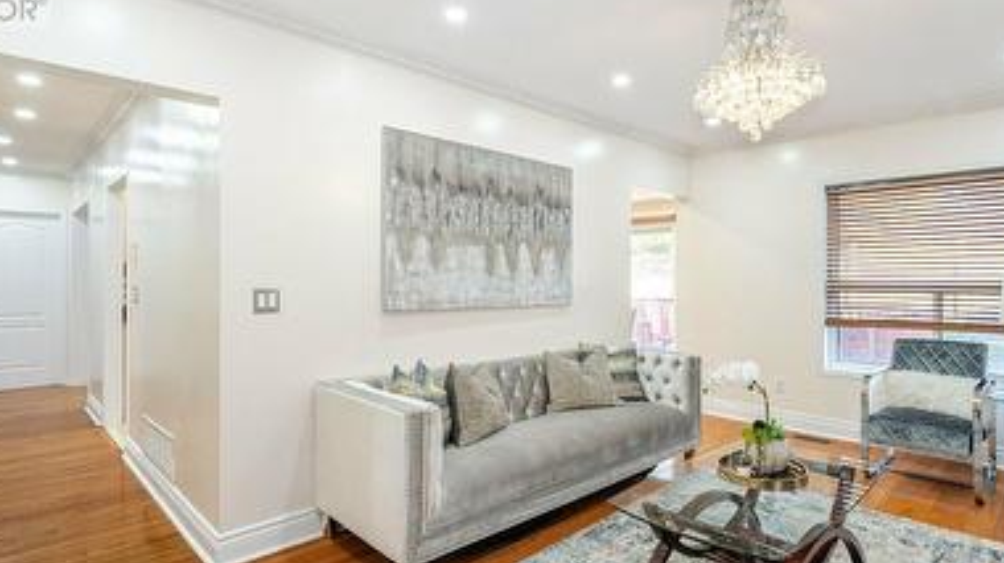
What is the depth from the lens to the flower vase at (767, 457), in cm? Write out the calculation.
Edge pixels: (749, 457), (791, 457)
Actual size parallel to the image plane ~ 17.9 cm
Size in the image = 791 - 749 = 42 px
Focal length ~ 570 px
Distance from the camera = focal length * actual size / size in the image = 570 * 17.9 / 42 = 242.9 cm
